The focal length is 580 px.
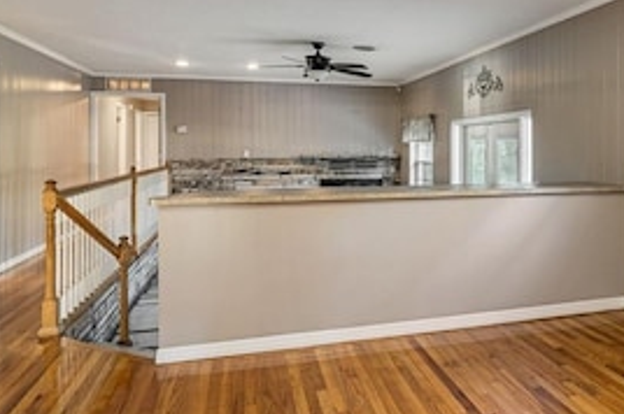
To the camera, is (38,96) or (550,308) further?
(38,96)

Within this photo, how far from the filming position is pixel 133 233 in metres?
7.03

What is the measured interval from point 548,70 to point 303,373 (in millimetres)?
3412

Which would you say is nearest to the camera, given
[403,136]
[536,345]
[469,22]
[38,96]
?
[536,345]

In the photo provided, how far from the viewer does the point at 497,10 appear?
182 inches

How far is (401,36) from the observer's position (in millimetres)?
5855

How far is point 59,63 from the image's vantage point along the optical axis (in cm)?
804

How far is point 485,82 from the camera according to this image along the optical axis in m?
6.23

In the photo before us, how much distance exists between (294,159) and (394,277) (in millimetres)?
6153

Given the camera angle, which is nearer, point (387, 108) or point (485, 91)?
point (485, 91)

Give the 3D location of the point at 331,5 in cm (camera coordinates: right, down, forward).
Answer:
(20, -166, 475)

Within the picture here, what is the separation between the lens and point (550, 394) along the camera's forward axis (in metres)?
2.78

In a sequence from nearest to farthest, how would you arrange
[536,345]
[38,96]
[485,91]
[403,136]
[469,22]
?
[536,345], [469,22], [485,91], [38,96], [403,136]

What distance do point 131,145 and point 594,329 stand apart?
31.5 ft

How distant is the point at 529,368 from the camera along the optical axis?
3.12 m

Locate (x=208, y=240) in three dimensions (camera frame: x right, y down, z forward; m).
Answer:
(-0.54, 0.18, 3.76)

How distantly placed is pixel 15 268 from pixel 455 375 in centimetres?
497

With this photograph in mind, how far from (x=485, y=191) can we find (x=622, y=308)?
141 centimetres

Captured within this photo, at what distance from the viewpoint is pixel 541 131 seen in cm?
511

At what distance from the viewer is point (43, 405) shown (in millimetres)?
3297

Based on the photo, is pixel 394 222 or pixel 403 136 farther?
pixel 403 136

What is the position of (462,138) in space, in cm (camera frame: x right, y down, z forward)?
(199, -90, 733)

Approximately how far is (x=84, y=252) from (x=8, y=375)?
1535 mm
